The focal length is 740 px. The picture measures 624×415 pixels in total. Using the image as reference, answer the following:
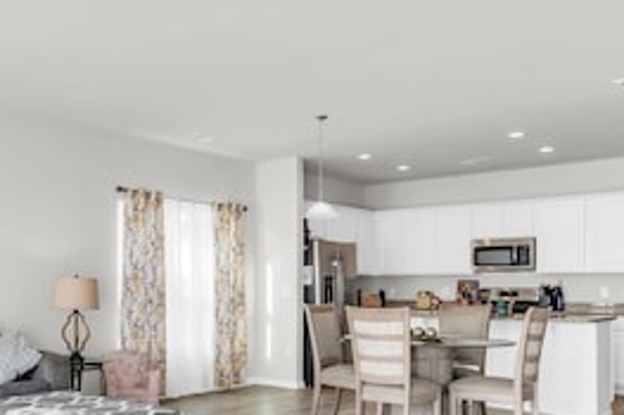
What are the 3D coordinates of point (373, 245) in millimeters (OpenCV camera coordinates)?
(752, 538, 10281)

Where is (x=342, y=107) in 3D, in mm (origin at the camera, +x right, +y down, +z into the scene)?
(198, -794, 6287)

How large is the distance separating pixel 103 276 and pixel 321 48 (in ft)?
10.2

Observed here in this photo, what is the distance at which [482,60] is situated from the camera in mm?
5202

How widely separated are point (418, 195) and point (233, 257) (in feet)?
10.4

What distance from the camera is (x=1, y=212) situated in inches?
225

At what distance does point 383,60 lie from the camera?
201 inches

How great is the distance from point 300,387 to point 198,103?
368 centimetres

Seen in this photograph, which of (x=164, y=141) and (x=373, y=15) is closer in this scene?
(x=373, y=15)

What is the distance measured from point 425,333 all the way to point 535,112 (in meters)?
2.08

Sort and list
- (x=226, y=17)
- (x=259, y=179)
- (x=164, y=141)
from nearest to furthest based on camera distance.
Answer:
(x=226, y=17)
(x=164, y=141)
(x=259, y=179)

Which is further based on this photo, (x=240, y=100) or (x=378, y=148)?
(x=378, y=148)

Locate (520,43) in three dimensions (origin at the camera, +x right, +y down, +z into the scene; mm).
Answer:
(1187, -957, 4896)

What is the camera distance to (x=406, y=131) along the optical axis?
285 inches

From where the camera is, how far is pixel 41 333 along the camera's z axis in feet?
19.5

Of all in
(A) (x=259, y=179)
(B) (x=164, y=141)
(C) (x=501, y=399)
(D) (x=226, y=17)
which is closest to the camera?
(D) (x=226, y=17)

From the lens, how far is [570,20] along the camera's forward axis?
453cm

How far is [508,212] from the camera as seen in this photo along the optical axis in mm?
9382

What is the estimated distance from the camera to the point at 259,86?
18.2 feet

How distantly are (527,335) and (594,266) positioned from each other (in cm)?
374

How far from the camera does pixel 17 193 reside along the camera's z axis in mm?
5868

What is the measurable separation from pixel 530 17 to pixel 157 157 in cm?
400

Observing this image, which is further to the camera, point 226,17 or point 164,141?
point 164,141
